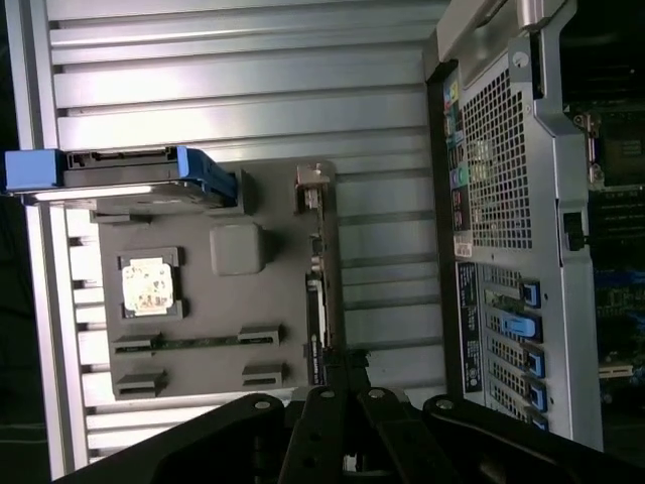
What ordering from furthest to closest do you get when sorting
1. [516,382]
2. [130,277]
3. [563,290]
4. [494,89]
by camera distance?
[130,277] > [516,382] > [494,89] > [563,290]

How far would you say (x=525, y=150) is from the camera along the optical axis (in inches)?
8.86

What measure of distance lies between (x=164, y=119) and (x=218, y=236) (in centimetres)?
20.0

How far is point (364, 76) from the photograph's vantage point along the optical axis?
0.36 meters

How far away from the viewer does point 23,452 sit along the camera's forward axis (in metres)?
1.23

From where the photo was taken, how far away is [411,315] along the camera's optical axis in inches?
14.50

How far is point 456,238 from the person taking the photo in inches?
13.61

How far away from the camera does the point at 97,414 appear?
372 millimetres

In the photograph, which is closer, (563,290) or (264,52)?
(563,290)

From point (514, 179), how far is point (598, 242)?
0.570 feet

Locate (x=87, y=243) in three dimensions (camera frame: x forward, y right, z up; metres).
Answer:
(0.367, -0.219, 0.003)

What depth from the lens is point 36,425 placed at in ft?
4.00

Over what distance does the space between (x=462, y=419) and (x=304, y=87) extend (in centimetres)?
33.1

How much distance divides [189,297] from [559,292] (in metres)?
0.29

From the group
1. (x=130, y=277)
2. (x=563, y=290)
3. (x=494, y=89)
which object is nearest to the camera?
(x=563, y=290)

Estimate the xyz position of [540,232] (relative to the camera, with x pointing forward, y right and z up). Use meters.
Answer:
(0.218, 0.121, 0.008)

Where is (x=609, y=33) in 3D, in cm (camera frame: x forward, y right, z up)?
(33.8, 24.8, 18.3)

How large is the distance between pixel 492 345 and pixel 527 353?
0.10 m

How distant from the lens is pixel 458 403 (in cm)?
10.3

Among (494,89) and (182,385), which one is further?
(182,385)

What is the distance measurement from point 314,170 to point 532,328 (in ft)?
0.52

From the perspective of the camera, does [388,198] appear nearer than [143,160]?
No

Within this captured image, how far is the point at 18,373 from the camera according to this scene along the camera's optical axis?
3.971ft
